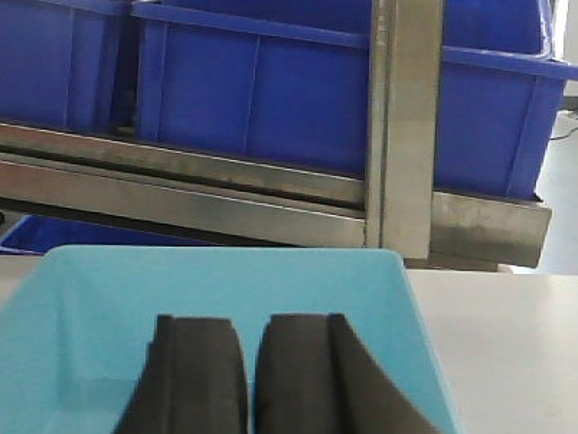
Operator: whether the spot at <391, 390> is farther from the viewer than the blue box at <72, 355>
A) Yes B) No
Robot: B) No
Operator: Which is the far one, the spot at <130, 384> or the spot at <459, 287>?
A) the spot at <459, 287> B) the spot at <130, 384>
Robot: A) the spot at <459, 287>
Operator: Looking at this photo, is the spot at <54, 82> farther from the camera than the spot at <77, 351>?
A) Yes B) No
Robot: A) Yes
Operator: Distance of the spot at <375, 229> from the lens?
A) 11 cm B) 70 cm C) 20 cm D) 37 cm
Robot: B) 70 cm
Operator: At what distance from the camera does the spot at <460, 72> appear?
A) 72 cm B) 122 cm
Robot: A) 72 cm
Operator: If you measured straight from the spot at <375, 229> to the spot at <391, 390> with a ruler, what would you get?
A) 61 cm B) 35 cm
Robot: A) 61 cm
